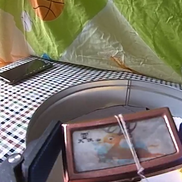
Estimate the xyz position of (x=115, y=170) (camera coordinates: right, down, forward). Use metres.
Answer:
(0.012, 0.044, 0.089)

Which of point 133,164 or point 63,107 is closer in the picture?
point 133,164

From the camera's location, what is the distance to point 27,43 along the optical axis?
552 millimetres

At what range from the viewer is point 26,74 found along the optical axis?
0.43m

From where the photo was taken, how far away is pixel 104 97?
307mm

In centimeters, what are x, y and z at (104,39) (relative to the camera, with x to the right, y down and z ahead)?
(3.4, -14.2, 47.4)

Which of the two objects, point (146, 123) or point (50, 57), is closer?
point (146, 123)

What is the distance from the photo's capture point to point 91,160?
95 millimetres

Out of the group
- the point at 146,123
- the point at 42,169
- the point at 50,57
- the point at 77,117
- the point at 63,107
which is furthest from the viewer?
the point at 50,57

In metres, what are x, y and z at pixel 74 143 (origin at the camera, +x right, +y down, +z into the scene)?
(-0.010, 0.031, 0.103)

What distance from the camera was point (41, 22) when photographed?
0.48 m

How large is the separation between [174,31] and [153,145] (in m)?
0.39

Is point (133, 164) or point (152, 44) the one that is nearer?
point (133, 164)

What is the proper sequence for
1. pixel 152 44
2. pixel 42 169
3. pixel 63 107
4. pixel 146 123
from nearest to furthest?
pixel 42 169 < pixel 146 123 < pixel 63 107 < pixel 152 44

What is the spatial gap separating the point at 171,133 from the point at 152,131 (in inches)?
0.47

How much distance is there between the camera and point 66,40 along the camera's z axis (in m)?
0.49

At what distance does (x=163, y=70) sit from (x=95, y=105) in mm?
267

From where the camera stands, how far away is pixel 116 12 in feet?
1.41

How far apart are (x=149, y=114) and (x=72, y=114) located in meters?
0.19

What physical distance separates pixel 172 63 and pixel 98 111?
0.27m

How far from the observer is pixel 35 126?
200 mm

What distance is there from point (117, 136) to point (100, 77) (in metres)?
0.38

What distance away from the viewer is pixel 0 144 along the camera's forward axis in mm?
226
